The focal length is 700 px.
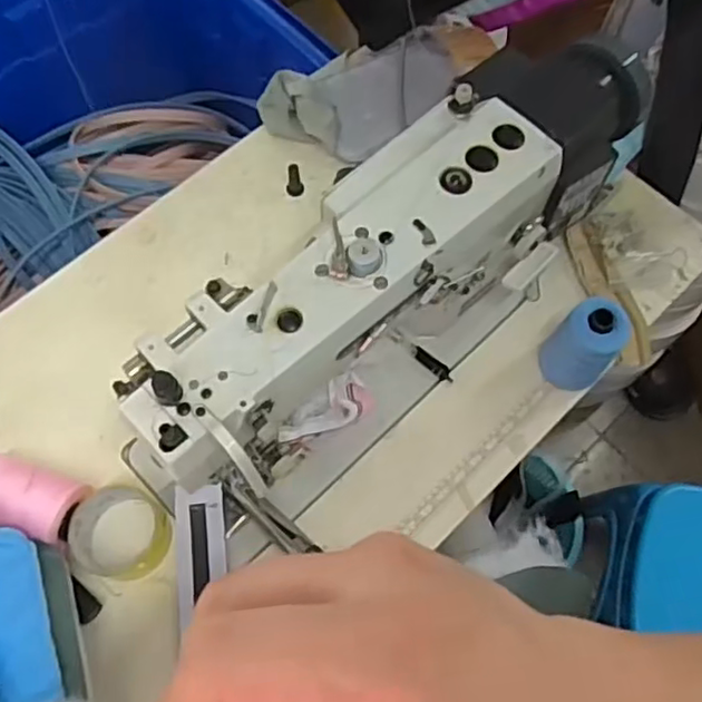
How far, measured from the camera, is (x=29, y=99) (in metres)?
1.246

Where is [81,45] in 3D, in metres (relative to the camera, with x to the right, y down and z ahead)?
(-0.487, -0.553, 1.266)

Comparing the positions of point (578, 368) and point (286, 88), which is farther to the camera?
point (286, 88)

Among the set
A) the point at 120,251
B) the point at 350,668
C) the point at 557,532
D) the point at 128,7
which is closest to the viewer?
the point at 350,668

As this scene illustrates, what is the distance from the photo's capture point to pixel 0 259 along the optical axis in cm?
137.3

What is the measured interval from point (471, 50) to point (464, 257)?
1.333 feet

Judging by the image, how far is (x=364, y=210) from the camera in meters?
0.607

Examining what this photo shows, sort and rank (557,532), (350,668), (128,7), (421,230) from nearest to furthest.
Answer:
(350,668), (421,230), (557,532), (128,7)

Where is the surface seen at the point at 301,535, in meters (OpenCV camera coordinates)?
(-0.049, 0.182, 0.690)

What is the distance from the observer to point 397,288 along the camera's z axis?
587mm

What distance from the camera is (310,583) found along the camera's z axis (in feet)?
0.637

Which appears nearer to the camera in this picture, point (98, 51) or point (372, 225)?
point (372, 225)

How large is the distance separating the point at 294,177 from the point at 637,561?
69.0 cm

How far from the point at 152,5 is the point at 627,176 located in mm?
936

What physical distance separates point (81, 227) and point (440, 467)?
2.864ft

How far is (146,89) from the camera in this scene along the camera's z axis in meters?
1.361

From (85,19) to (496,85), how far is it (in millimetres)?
916

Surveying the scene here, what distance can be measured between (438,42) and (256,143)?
10.28 inches

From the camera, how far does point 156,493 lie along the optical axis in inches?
28.27

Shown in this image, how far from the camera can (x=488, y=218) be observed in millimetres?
619

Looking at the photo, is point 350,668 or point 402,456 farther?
point 402,456

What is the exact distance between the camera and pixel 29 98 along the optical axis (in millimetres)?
1246

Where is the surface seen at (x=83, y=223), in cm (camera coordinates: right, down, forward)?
(-48.9, -23.3, 127.6)
